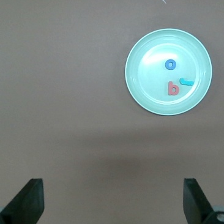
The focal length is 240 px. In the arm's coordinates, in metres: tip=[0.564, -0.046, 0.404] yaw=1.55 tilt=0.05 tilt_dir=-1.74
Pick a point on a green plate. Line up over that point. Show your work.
Green plate: at (142, 51)
Spot straight below the gripper: (133, 105)
Gap right in the image ≈ 0.023 m
Gap up in the image ≈ 0.128 m
Image right, in the arm's axes = (cos(yaw), sin(yaw)) = (cos(1.55), sin(1.55)) = (0.021, 1.000)
Image up, in the arm's axes = (-sin(yaw), cos(yaw)) = (-1.000, 0.021)
Move = gap right × image right + gap up × image up = 0.023 × (0.021, 1.000) + 0.128 × (-1.000, 0.021) = (-0.128, 0.026) m
Target = tip + move = (0.564, -0.046) + (-0.128, 0.026) = (0.436, -0.020) m
Distance to move = √((-0.128)² + 0.026²) = 0.131 m
Lined up before the move (within 0.02 m)? 0.131 ≥ 0.02, so no
